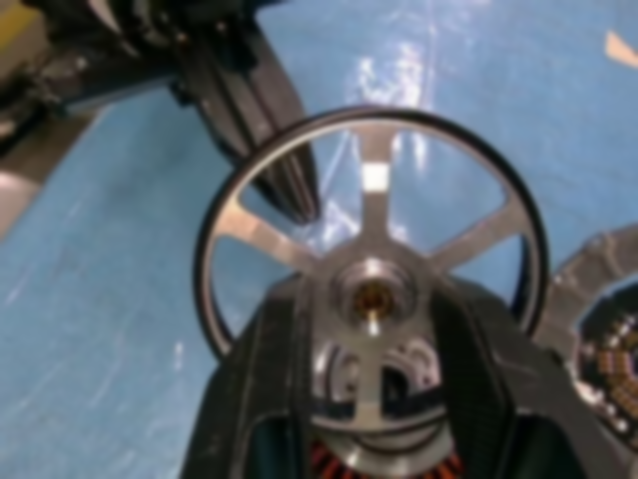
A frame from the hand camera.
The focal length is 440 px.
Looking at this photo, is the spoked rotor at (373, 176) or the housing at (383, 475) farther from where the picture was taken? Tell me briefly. The housing is more distant.
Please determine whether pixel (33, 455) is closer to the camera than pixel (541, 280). no
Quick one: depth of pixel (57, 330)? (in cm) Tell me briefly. 18 centimetres or so.
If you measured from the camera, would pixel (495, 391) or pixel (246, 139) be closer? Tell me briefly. Pixel (495, 391) is closer to the camera.
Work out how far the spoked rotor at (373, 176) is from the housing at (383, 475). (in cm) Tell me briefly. About 10 centimetres.
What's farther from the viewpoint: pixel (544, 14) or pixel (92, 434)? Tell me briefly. The more distant is pixel (544, 14).
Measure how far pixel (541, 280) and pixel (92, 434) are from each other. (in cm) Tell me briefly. Around 17 centimetres.
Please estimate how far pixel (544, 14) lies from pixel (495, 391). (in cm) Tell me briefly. approx 34 centimetres
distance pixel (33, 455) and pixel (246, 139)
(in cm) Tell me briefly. approx 14 centimetres
